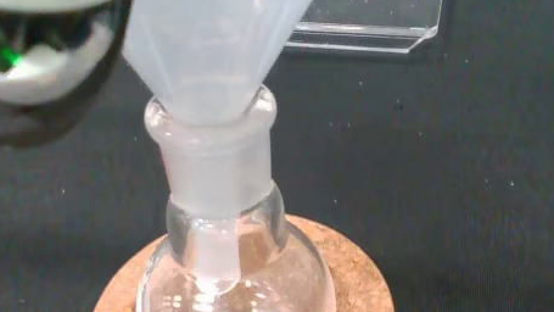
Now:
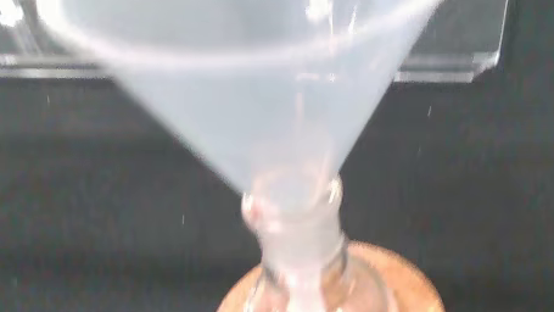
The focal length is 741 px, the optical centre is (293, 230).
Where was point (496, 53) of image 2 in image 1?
[434, 25]
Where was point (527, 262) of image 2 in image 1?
[476, 248]
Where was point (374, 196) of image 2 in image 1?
[299, 170]
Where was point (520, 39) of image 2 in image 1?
[459, 16]
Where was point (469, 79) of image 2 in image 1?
[406, 50]
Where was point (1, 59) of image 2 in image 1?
out of view
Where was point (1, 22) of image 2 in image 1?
out of view
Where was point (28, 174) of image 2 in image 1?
out of view
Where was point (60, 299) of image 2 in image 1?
out of view
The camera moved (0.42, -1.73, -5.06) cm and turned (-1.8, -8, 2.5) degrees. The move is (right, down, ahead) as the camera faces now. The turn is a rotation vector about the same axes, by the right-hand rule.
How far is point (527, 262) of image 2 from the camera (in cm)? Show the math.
Same point in image 1: (476, 248)
Lens distortion: small
Without the rotation = (476, 248) rotated by (1.8, 8, -2.5) degrees = (591, 214)
Parallax in x = 591 - 527 = 64 px
Pixels from centre = 591 - 293 = 298 px
Depth = (focal length × move right - pixels from centre × move ahead) / parallax = (741 × 0.42 - 298 × (-5.06)) / 64 = (311.22 - (-1507.88)) / 64 = 1819.1 / 64 = 28.4 cm
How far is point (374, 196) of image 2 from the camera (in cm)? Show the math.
Same point in image 1: (299, 170)
Lens distortion: small
Without the rotation = (299, 170) rotated by (1.8, 8, -2.5) degrees = (400, 143)
Parallax in y = 143 - 196 = -53 px
Pixels from centre = 143 - 230 = -87 px
Depth = (focal length × move down - pixels from centre × move ahead) / parallax = (741 × (-1.73) - (-87) × (-5.06)) / (-53) = (-1281.93 - 440.22) / (-53) = -1722.15 / (-53) = 32.5 cm
